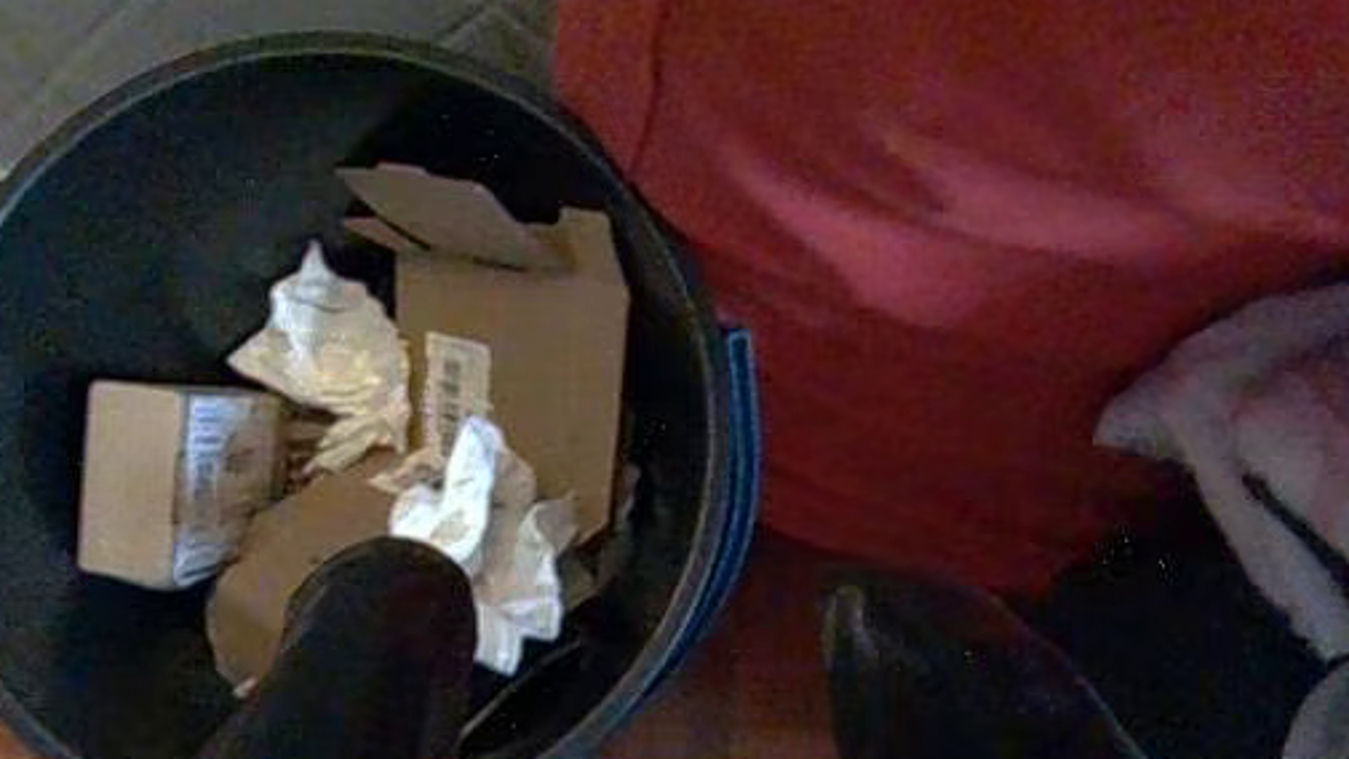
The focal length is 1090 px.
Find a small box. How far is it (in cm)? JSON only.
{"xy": [169, 477], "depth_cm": 45.8}
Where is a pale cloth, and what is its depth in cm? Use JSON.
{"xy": [1320, 570], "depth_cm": 37.1}
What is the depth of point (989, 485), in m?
0.51
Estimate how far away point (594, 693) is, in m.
0.39
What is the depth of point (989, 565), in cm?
58.4
